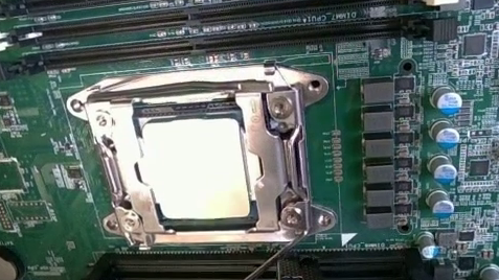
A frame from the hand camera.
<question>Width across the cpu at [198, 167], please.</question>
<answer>Looks like 4.4 cm.</answer>
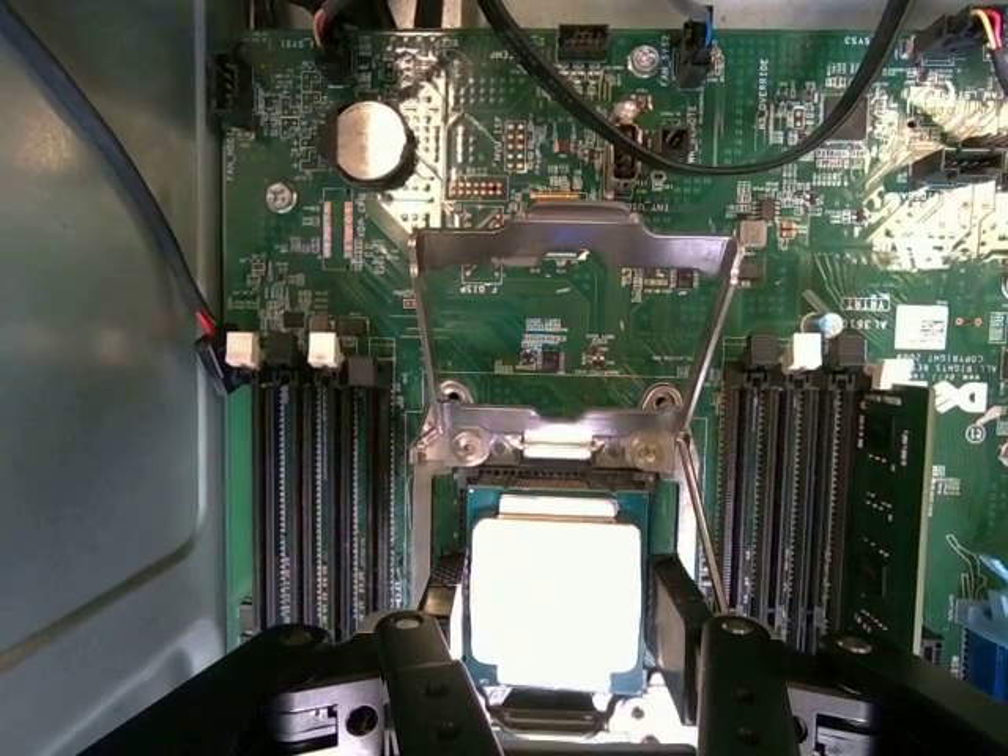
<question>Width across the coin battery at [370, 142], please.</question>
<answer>Looks like 2.4 cm.</answer>
